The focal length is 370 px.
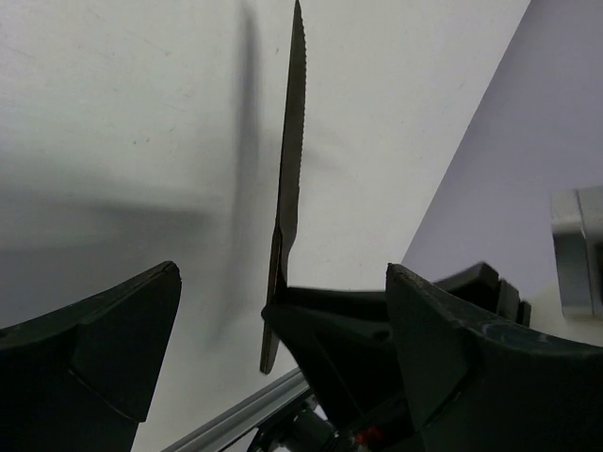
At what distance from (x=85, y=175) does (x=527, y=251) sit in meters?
0.701

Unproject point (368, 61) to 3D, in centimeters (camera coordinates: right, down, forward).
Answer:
(5.4, -12.1, 26.4)

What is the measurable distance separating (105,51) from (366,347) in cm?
16.5

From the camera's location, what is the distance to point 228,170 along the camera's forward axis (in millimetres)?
199

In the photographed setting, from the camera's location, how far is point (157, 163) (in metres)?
0.161

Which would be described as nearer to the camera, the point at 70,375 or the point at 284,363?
the point at 70,375

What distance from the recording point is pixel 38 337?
73 millimetres

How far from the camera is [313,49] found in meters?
0.210

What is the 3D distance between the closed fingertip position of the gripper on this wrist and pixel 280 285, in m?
0.075

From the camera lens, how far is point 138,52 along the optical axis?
0.436 feet

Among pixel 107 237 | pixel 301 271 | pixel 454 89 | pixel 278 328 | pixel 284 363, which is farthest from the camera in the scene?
pixel 454 89

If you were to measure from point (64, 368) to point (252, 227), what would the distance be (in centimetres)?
16.9

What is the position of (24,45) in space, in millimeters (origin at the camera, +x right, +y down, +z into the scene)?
(-78, -53, 106)

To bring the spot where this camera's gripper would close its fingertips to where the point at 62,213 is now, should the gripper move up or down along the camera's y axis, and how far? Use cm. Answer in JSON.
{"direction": "up", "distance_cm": 2.3}

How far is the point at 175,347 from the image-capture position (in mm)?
233

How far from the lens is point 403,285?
0.123 meters

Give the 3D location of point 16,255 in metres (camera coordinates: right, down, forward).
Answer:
(-0.099, 0.009, 0.130)

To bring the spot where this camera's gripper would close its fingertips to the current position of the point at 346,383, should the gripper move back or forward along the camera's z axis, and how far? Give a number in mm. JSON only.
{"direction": "forward", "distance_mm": 42}

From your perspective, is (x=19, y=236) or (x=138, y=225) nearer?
(x=19, y=236)

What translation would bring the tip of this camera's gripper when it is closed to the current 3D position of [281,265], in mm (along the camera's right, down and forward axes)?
(-2, 4, 66)

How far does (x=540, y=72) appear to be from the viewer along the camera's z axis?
0.637 meters

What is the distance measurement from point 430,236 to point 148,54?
66.9 centimetres

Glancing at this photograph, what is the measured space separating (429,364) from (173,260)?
0.461 ft

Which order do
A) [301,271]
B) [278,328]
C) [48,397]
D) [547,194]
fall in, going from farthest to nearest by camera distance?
[547,194]
[301,271]
[278,328]
[48,397]

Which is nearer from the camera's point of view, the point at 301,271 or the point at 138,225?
the point at 138,225

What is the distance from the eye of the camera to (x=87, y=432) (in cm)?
8.5

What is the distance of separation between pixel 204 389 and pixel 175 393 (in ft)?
0.124
